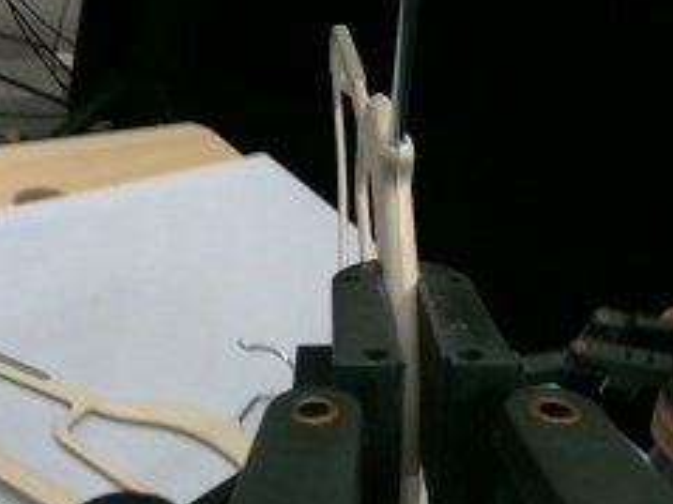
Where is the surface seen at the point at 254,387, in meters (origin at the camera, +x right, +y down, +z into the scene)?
(-0.055, 0.092, 0.413)

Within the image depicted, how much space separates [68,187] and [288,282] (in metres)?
0.203

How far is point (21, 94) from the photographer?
5.687 ft

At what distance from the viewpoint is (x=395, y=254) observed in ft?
0.341

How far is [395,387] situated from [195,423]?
315 millimetres

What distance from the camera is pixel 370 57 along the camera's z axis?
1103 mm

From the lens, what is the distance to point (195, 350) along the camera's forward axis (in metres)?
0.417

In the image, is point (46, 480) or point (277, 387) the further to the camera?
point (277, 387)

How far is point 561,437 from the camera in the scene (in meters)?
0.065

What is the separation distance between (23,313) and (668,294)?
3.010ft

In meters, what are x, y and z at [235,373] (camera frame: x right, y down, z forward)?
(-0.069, 0.083, 0.415)

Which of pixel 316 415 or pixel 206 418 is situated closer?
pixel 316 415

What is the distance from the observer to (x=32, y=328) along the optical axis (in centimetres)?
37.4

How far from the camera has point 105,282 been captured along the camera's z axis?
43.0cm

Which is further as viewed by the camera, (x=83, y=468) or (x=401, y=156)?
(x=83, y=468)

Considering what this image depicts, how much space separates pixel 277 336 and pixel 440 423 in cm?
38.8

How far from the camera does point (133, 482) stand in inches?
12.70

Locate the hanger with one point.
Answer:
[392, 215]
